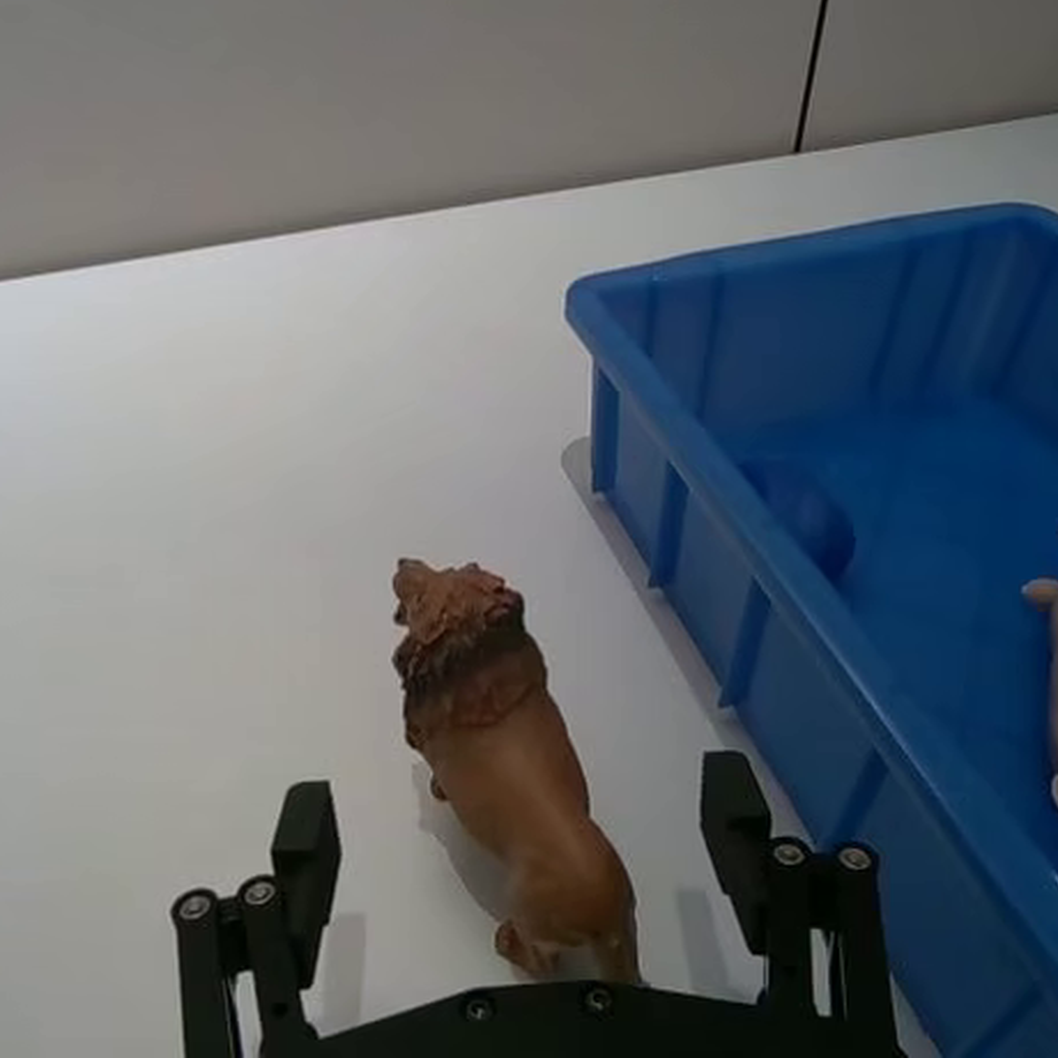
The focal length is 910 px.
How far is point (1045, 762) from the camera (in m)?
0.227
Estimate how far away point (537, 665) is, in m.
0.184
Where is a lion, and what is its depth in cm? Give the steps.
Location: (502, 769)
Edge pixels: (440, 800), (574, 749)
Span in pixels = √((574 - 440)² + (800 - 749)²) = 143 px
True span ≈ 2.8 cm
Depth = focal length · true span / span in pixels = 910 · 2.8 / 143 = 17.8 cm
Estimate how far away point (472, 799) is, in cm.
17.3
